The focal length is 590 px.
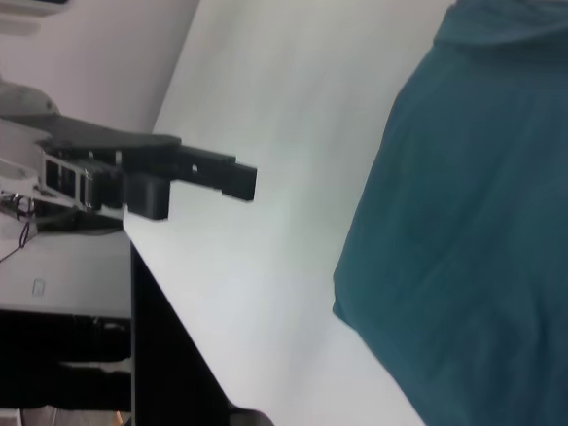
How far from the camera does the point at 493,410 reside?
27.3 cm

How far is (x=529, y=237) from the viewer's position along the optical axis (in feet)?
0.91

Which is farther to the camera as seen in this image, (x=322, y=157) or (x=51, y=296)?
(x=51, y=296)

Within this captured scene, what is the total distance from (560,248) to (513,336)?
4.6 centimetres

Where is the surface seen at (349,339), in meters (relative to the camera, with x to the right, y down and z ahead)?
(0.043, 0.084, 0.386)

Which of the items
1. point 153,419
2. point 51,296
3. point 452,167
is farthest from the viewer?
point 51,296

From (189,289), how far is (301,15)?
28.6 centimetres

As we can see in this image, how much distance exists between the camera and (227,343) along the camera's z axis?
1.676 feet

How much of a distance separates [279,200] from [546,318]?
0.889 feet

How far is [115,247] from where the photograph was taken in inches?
79.56

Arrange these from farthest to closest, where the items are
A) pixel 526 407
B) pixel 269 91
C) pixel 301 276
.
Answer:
pixel 269 91 > pixel 301 276 > pixel 526 407

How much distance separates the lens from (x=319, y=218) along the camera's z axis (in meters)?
0.45

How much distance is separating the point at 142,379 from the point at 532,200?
0.58 meters

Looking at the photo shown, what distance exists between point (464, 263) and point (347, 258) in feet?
0.28

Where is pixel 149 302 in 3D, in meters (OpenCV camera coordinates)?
(-0.176, 0.118, 0.776)

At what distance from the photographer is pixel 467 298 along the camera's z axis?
30.0 centimetres

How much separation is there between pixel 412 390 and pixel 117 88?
0.66 metres

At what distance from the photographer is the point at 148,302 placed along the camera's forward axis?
2.541ft

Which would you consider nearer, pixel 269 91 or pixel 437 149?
pixel 437 149

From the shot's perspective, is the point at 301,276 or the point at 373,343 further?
the point at 301,276

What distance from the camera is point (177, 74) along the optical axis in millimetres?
758

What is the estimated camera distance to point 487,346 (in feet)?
0.93

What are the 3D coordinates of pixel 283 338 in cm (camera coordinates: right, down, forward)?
(0.0, 9.6, 44.9)
